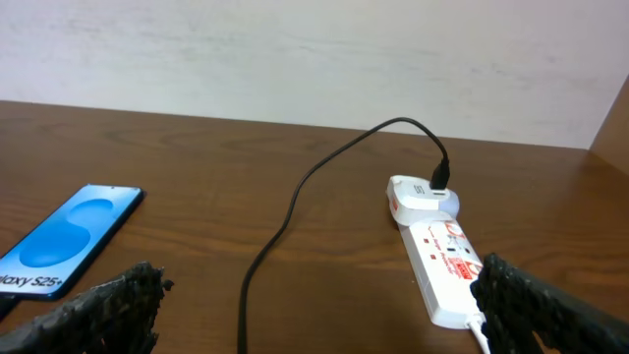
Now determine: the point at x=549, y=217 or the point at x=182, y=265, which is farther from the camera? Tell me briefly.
The farther one is the point at x=549, y=217.
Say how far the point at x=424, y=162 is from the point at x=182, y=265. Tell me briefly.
391 mm or so.
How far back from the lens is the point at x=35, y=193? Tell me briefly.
About 386 mm.
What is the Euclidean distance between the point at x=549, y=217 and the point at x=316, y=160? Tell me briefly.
They're about 326 mm apart.
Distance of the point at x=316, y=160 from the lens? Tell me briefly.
I'd say 504 mm.
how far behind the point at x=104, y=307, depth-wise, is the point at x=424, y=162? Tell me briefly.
The point at x=424, y=162 sits 450 mm further back.
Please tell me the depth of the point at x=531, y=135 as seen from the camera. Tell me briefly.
Estimated at 629 mm.
